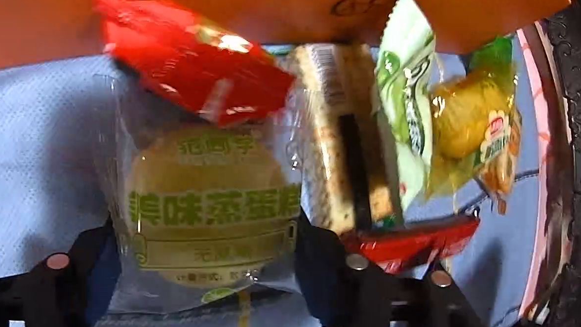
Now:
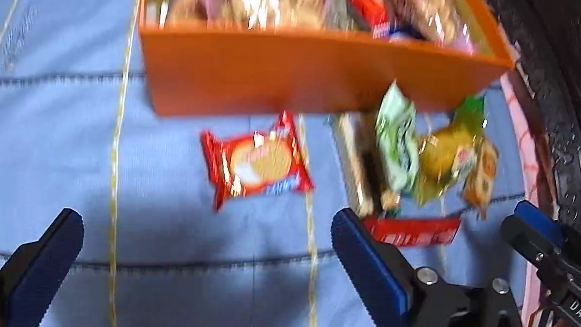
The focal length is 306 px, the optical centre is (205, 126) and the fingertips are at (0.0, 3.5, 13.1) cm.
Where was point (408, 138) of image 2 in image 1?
[419, 94]
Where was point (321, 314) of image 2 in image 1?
out of view
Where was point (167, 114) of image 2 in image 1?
out of view
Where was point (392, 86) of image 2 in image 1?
out of view
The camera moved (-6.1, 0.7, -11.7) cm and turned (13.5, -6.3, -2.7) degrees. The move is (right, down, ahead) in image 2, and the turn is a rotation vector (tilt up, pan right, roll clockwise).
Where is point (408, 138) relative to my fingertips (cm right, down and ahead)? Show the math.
In image 1: (419, 94)
Lens distortion: too large to triangulate
Depth ~ 23.2 cm
Right of the camera ~ 18.4 cm
Down from the camera ~ 1.1 cm
Offset = (right, down, depth) - fingertips = (18.4, 1.1, 23.2) - (0.0, 3.5, 13.1) = (18.4, -2.4, 10.1) cm
Would closing now pinch that exact spot? no
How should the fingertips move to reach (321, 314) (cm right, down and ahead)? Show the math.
In image 1: out of view, so can't triangulate
Depth ~ 20.2 cm
Right of the camera ~ 9.5 cm
Down from the camera ~ 15.4 cm
Offset = (right, down, depth) - fingertips = (9.5, 15.4, 20.2) - (0.0, 3.5, 13.1) = (9.5, 11.9, 7.1) cm
Would closing now pinch that exact spot? no
